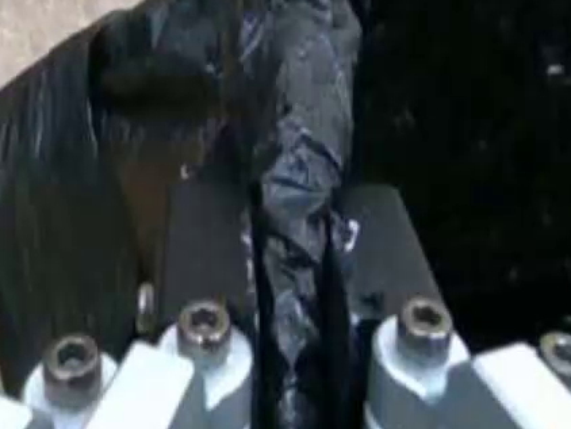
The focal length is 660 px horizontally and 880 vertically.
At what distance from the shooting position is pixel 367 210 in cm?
9.8

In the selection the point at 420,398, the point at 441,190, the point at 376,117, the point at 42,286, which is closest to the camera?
the point at 420,398

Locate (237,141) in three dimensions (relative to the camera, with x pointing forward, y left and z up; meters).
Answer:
(0.108, 0.008, 0.009)

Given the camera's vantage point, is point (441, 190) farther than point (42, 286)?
Yes

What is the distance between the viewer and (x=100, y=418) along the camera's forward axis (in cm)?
6.4

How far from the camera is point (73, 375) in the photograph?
0.074m

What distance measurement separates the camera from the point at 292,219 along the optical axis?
3.70 inches

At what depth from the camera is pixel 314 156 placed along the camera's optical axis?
0.099 metres

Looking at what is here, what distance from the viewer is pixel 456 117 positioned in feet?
0.705

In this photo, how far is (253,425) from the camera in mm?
85

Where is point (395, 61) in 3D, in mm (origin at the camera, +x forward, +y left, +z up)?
(189, -30, 32)

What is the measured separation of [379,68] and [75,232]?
95 mm

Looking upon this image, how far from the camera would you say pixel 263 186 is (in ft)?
0.316

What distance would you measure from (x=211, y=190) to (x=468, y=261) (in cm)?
16.5

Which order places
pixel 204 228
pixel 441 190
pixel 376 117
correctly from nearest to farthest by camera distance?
pixel 204 228, pixel 376 117, pixel 441 190

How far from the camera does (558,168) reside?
0.761 ft

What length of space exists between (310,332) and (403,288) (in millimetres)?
13

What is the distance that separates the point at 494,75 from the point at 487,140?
2.0 cm

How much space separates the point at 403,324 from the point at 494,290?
0.185m

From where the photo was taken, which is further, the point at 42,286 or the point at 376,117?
the point at 376,117

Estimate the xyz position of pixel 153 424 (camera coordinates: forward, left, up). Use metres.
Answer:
(0.064, 0.013, -0.015)

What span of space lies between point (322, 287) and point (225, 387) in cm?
2.2
